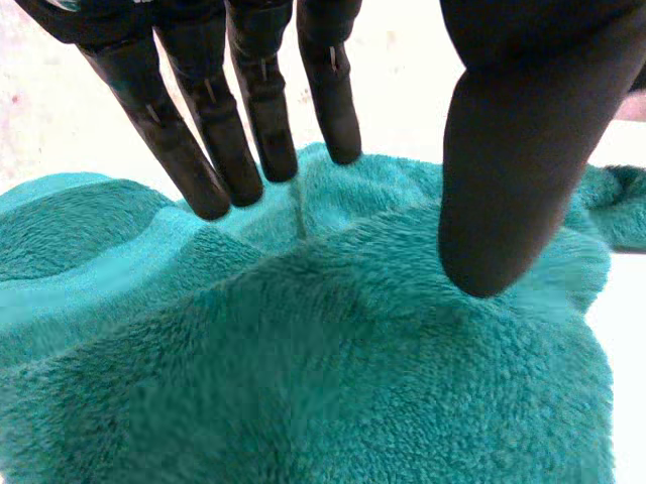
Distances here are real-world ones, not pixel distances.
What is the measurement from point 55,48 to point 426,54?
0.639 meters

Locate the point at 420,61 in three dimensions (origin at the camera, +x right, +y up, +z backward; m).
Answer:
(0.194, 0.372, -0.794)

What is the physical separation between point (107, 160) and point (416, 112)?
594mm

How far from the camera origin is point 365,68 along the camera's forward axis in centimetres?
73.9

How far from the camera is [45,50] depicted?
0.503 meters

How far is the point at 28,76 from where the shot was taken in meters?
0.503

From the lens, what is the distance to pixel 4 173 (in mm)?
527

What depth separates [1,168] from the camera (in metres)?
0.523

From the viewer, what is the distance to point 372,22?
71.3 centimetres

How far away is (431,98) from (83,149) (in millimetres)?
662

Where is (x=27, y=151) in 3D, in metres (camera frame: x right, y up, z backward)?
(-0.400, 0.127, -0.530)

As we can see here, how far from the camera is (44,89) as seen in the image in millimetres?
516

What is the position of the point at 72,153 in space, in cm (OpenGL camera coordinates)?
(-35.6, 13.0, -55.6)

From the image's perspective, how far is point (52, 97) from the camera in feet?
1.716

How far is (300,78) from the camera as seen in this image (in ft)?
2.227
